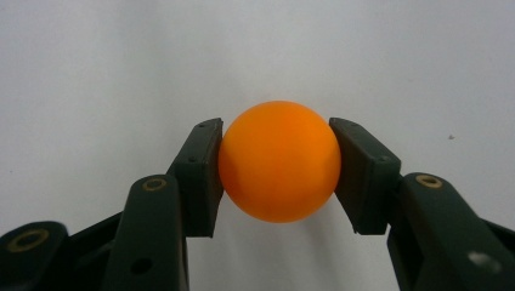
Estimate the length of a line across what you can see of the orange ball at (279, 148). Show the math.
Actual size ≈ 4.2 cm
Opposite edges: (279, 101), (279, 221)
Size in pixels = 221 − 101 = 120 px
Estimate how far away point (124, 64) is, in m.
0.144
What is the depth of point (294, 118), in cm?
8.9
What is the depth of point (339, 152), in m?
0.093
